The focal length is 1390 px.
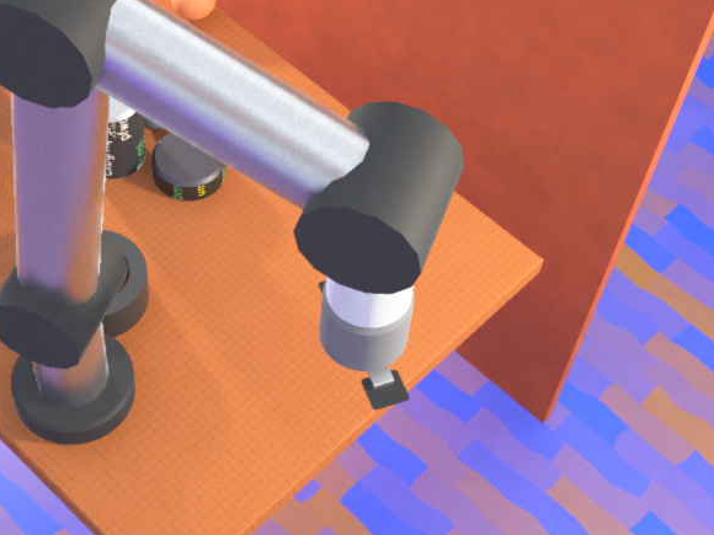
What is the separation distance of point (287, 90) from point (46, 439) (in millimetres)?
593

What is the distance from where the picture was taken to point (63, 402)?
139.0cm

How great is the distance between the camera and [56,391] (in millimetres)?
1375

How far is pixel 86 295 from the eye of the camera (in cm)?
124.8

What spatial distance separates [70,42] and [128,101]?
0.234 ft

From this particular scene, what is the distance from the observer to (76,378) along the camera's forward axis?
1353mm

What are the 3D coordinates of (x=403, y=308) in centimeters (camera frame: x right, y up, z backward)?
(3.6, -3.2, -109.1)

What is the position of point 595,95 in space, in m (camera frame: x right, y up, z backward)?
(0.281, 0.203, -1.649)

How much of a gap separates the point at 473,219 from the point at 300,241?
0.648 meters

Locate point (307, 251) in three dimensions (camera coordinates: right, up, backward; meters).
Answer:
(-0.036, 0.012, -1.003)

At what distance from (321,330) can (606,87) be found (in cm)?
63.9

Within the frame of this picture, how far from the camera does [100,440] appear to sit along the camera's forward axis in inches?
55.89

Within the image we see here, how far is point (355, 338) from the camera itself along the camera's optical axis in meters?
1.103

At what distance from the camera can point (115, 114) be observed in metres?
1.521

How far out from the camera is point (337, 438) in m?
1.445

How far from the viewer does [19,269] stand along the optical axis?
1.231 m

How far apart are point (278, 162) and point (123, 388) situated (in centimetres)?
52.6
